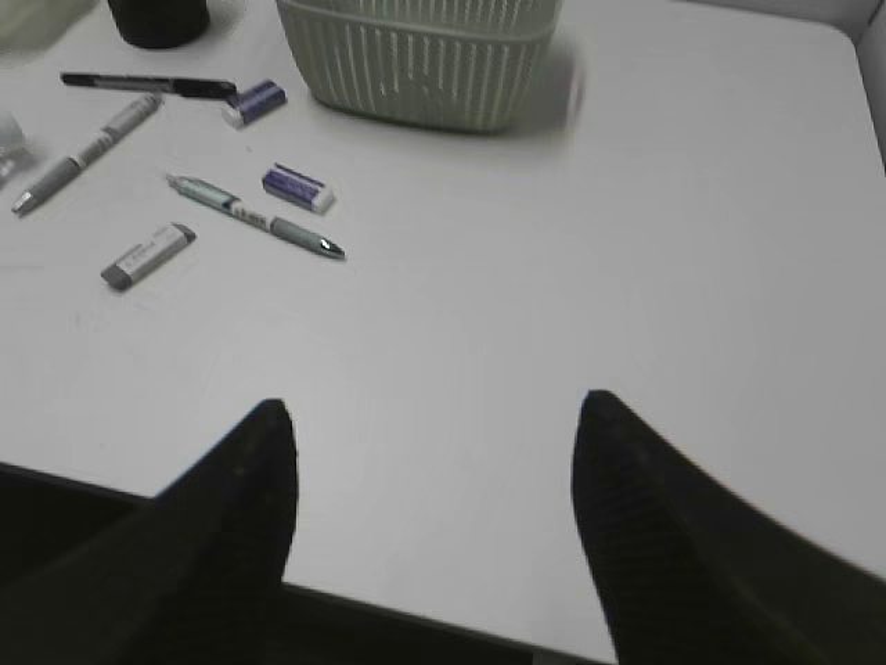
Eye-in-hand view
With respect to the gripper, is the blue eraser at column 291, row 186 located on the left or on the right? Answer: I'm going with left.
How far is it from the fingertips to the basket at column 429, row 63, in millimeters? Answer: Approximately 407 mm.
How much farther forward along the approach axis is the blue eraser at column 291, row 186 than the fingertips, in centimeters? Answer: 37.9 cm in the pointing direction.
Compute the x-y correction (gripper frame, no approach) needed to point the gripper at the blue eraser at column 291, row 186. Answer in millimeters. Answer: Move 98 mm left and 49 mm down.
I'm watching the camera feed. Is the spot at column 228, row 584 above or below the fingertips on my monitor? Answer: The spot at column 228, row 584 appears below the fingertips in the picture.
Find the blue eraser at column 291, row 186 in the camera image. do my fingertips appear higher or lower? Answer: The fingertips are lower in the camera image.
